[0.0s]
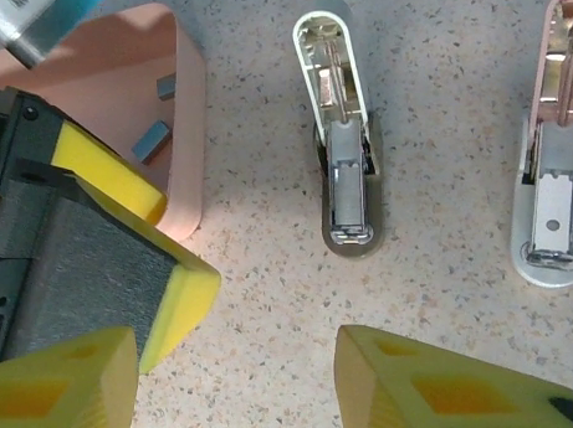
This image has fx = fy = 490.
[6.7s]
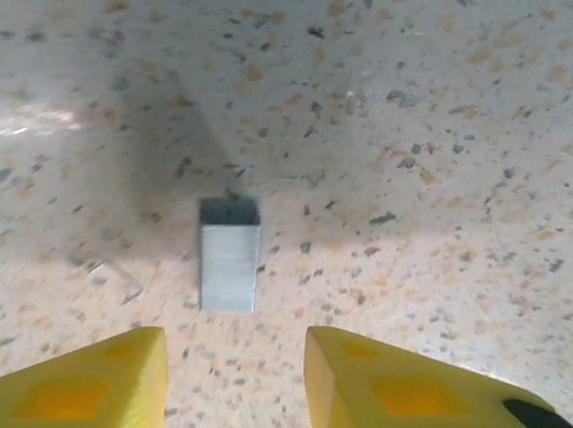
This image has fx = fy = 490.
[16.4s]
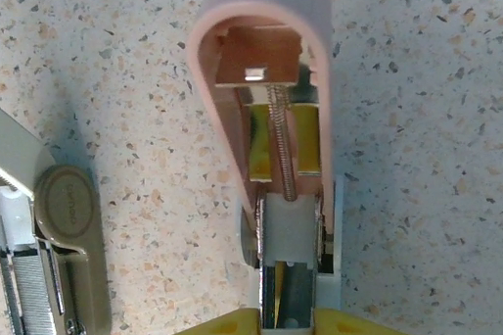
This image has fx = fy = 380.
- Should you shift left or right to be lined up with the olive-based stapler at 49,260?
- left
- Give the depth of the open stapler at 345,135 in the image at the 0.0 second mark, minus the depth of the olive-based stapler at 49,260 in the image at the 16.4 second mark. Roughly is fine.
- 0.10 meters
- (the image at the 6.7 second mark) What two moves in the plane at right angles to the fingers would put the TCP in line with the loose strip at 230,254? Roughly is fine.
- left 0.00 meters, then up 0.01 meters
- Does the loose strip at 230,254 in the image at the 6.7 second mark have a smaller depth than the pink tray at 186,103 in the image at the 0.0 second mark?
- yes
